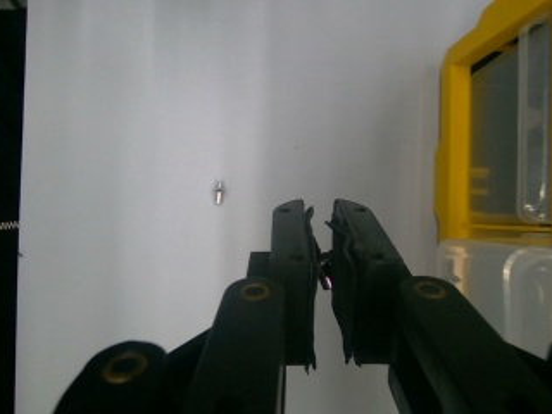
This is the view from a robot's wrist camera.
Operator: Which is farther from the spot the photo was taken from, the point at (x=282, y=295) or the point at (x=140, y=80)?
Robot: The point at (x=140, y=80)
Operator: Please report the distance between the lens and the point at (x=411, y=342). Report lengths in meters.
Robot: 0.066 m
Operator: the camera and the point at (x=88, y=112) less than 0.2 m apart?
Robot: No
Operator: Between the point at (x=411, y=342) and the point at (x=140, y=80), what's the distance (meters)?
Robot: 0.273 m
